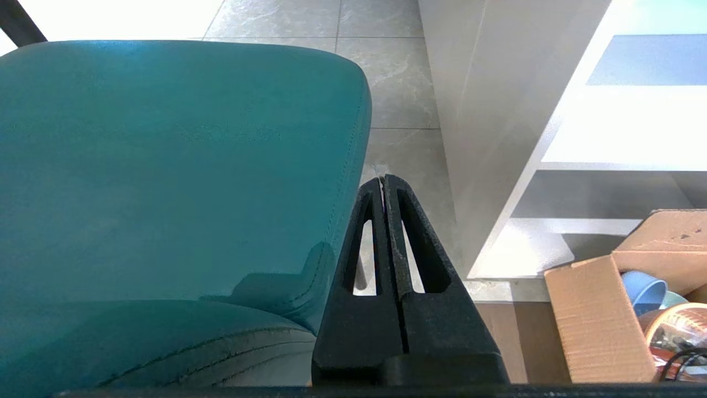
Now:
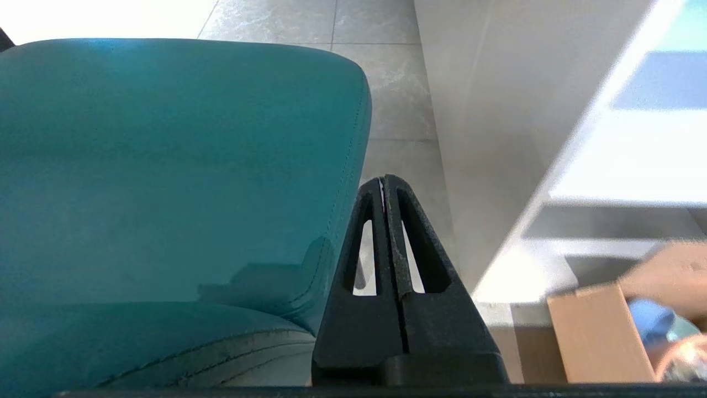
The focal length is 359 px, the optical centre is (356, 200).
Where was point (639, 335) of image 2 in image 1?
[631, 304]
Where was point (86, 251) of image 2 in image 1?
[133, 179]
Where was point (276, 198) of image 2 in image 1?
[295, 139]
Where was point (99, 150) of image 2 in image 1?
[138, 101]
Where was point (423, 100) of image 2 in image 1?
[426, 90]
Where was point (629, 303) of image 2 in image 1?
[623, 274]
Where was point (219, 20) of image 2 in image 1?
[227, 15]
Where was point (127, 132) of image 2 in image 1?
[162, 87]
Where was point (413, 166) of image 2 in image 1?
[417, 153]
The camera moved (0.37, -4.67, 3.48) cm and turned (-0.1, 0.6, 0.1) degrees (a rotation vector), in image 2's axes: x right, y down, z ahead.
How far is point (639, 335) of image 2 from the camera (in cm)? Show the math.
Match in image 1: (631, 304)
Lens distortion: small
Corrected for the turn = (631, 304) rotated by (0.1, -0.6, -0.1) degrees = (625, 302)
Shift in y = 302 - 335 = -33 px
Pixels from centre = 302 - 200 = 102 px
Depth = (focal length * move down - pixels from centre * move ahead) / shift = (359 * (-4.67) - 102 * 3.48) / (-33) = (-1676.53 - 354.96) / (-33) = -2031.49 / (-33) = 61.6 cm
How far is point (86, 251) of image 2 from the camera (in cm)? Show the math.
Match in image 1: (133, 179)
Lens distortion: small
Corrected for the turn = (133, 179) rotated by (0.1, -0.6, -0.1) degrees = (128, 179)
Shift in y = 179 - 251 = -72 px
Pixels from centre = 179 - 200 = -21 px
Depth = (focal length * move down - pixels from centre * move ahead) / shift = (359 * (-4.67) - (-21) * 3.48) / (-72) = (-1676.53 - (-73.08)) / (-72) = -1603.45 / (-72) = 22.3 cm
